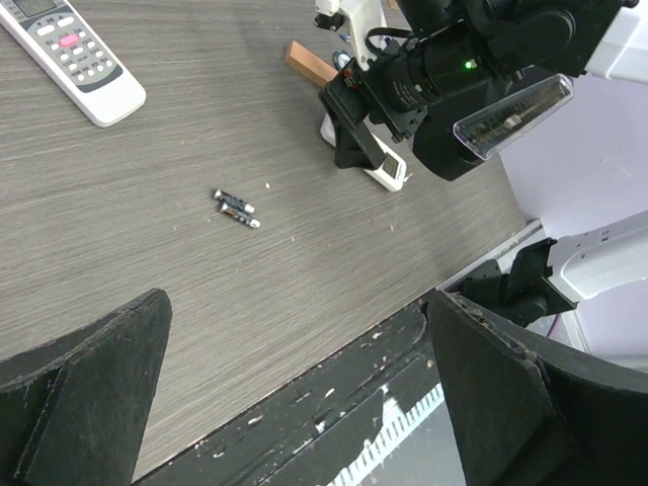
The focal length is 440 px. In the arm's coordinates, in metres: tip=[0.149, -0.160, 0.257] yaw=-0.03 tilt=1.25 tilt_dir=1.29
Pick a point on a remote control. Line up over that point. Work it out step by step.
Remote control: at (45, 24)
Going straight down, the gripper lands at: (118, 343)
Gap right in the picture ≈ -0.090 m
Gap up in the picture ≈ 0.243 m
Picture right, in the arm's axes = (cos(yaw), sin(yaw)) = (cos(-0.03), sin(-0.03)) = (1.000, -0.030)
Picture up, in the arm's axes = (-sin(yaw), cos(yaw)) = (0.030, 1.000)
Move = gap right · picture right + gap up · picture up = -0.090 · (1.000, -0.030) + 0.243 · (0.030, 1.000) = (-0.083, 0.246) m
Goal = tip + move = (0.149, -0.160) + (-0.083, 0.246) = (0.066, 0.086) m
Distance to move = √((-0.083)² + 0.246²) = 0.260 m
Lined up already (within 0.02 m)? 0.260 ≥ 0.02, so no
